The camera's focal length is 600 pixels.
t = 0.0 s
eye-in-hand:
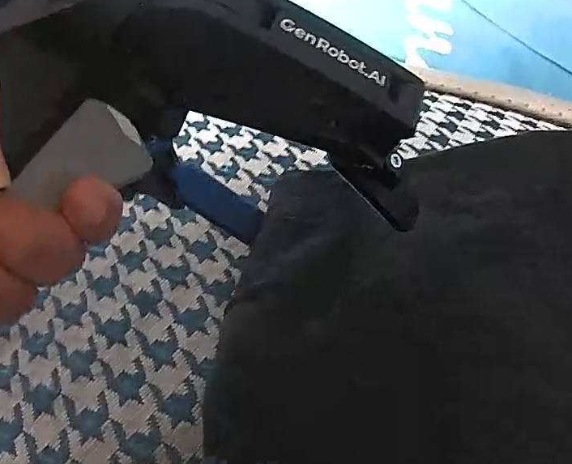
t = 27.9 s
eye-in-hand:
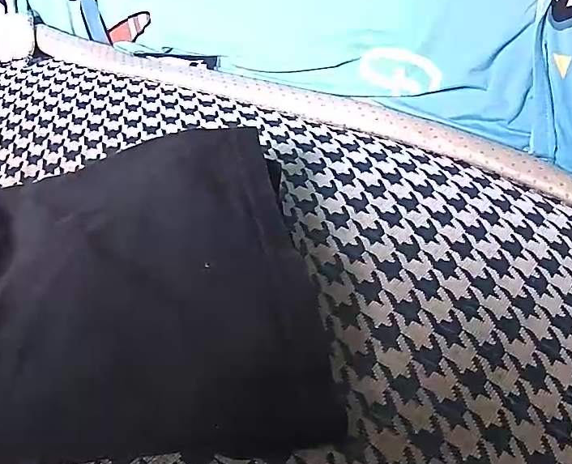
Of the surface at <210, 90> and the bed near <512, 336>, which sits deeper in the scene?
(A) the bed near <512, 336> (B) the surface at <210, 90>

B

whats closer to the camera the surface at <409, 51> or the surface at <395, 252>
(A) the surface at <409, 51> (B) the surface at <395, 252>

B

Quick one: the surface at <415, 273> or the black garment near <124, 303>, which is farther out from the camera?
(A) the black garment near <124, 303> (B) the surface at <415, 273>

B

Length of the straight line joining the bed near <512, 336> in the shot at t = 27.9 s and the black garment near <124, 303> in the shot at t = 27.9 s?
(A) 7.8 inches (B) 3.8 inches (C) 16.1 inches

A

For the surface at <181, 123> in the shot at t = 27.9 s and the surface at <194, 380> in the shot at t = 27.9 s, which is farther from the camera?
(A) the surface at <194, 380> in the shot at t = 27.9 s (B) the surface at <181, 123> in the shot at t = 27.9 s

B

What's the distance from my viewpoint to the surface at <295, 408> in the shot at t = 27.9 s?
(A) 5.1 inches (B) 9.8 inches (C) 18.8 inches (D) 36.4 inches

B

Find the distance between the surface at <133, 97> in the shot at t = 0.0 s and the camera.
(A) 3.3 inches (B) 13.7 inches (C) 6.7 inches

C

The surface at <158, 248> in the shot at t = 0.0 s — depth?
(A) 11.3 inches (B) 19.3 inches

A

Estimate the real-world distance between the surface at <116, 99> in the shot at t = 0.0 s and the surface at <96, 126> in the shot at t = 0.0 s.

0.4 inches

